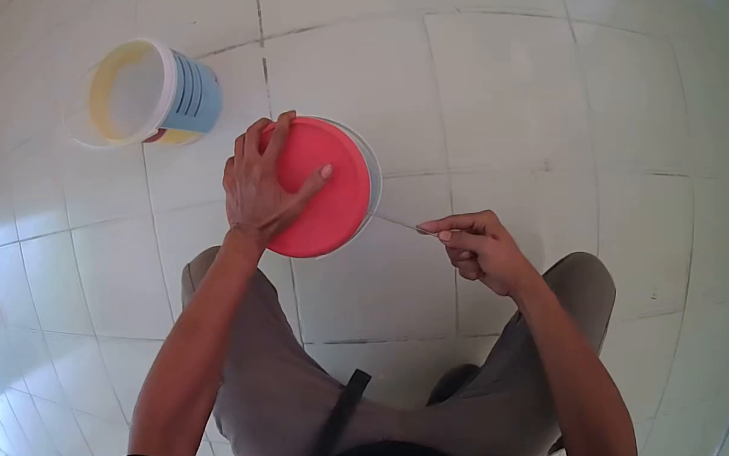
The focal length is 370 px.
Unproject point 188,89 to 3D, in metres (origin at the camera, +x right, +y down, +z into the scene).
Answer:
(-0.275, -0.234, 0.521)

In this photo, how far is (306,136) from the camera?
1.491ft

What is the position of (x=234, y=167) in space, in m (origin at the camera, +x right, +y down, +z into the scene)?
(-0.164, -0.080, 0.447)

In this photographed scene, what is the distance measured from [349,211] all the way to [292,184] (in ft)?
0.262

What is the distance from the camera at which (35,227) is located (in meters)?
0.749

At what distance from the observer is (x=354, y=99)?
24.99 inches

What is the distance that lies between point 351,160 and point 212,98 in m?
0.333

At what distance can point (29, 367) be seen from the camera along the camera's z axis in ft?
2.777

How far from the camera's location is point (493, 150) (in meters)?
0.617

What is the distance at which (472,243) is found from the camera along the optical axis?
0.437 metres

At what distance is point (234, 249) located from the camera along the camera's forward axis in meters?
0.414

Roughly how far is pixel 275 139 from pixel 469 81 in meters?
0.378

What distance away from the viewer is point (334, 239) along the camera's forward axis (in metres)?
0.464

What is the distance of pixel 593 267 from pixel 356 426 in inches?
15.62

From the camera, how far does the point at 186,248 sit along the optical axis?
69.5cm

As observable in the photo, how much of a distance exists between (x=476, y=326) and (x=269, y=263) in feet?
1.389

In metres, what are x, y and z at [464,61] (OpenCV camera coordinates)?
(0.188, -0.299, 0.600)

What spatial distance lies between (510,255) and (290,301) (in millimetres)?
439
